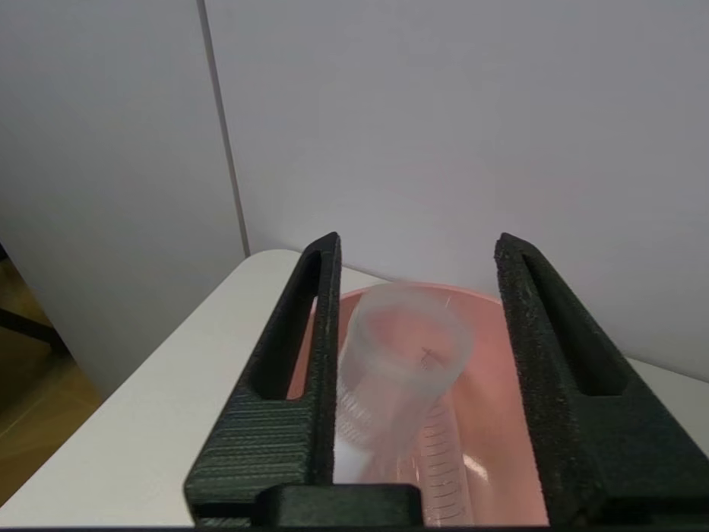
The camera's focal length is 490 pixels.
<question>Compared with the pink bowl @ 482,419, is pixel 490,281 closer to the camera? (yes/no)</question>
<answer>No.</answer>
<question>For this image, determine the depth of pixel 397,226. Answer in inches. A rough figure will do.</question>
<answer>Approximately 12 in.</answer>
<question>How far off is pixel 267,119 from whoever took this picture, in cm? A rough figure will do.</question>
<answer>Approximately 30 cm.</answer>
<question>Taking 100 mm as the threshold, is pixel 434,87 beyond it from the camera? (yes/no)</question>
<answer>Yes.</answer>
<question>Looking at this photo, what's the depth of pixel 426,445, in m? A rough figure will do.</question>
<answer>Approximately 0.23 m.</answer>
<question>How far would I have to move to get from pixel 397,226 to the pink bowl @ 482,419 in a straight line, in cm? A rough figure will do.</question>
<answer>Approximately 13 cm.</answer>
